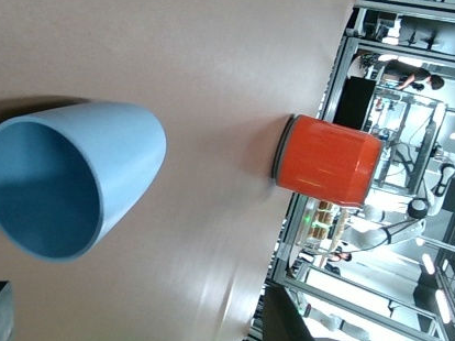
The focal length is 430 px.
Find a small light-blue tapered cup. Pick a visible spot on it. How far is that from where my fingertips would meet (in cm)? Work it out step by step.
Where the fingertips would meet: at (138, 308), depth ≈ 16.4 cm
Small light-blue tapered cup: at (63, 171), depth ≈ 28.0 cm
Forward = object depth − fingertip depth = 28.0 − 16.4 = 11.6 cm
Right of the fingertips ≈ -5.7 cm
Down from the fingertips ≈ -4.7 cm
Total distance = √(forward² + right² + down²) = √(11.6² + (-5.7)² + (-4.7)²) = 13.8 cm
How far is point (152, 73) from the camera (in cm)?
36.3
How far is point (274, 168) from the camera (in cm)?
96.9
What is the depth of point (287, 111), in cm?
92.3
